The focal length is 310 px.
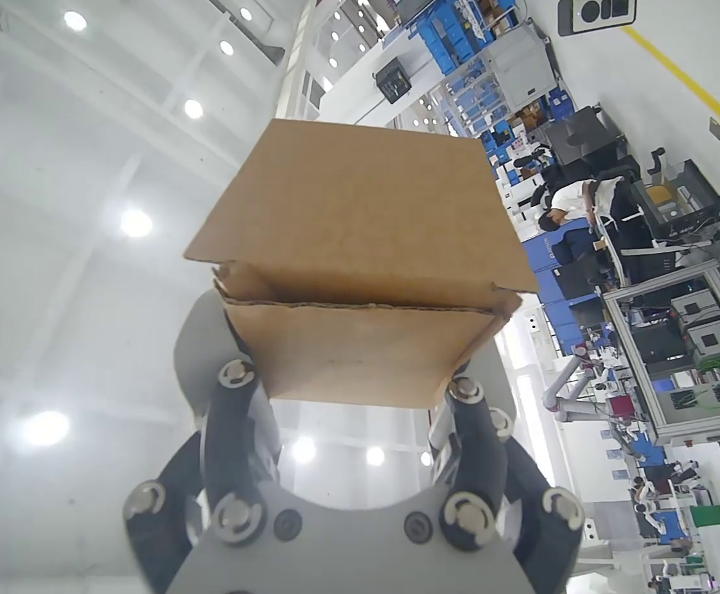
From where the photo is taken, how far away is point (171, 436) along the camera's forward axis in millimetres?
6377

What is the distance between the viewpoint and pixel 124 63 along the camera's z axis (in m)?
6.862

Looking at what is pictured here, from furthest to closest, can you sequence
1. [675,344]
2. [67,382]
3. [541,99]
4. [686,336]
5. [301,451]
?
[301,451]
[541,99]
[67,382]
[675,344]
[686,336]

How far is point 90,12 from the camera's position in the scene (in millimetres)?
6217

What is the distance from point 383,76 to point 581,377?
6784 millimetres

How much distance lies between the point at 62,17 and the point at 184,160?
3.789 m

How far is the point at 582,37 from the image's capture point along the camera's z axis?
10.579 ft

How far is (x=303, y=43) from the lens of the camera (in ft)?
28.448

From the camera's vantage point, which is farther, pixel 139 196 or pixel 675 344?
pixel 139 196

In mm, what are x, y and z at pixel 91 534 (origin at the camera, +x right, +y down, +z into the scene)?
(-5171, 4556, 5103)

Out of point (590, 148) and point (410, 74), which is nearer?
point (590, 148)

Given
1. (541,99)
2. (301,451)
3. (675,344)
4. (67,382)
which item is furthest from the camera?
(301,451)

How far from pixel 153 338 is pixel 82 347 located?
1.228 m

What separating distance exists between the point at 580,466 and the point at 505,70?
8.776 m

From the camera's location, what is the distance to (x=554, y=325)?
7.064m

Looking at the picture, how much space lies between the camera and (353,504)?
7696 millimetres

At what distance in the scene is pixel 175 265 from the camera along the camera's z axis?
22.709ft

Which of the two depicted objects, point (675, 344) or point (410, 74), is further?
point (410, 74)

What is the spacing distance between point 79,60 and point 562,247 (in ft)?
33.591

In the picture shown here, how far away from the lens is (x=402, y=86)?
669.8cm

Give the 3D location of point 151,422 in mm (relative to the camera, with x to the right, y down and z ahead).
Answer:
(-4458, 2686, 6172)

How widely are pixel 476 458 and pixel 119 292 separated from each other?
780.8cm

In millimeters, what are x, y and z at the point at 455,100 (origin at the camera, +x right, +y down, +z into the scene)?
(1823, -3745, 5909)
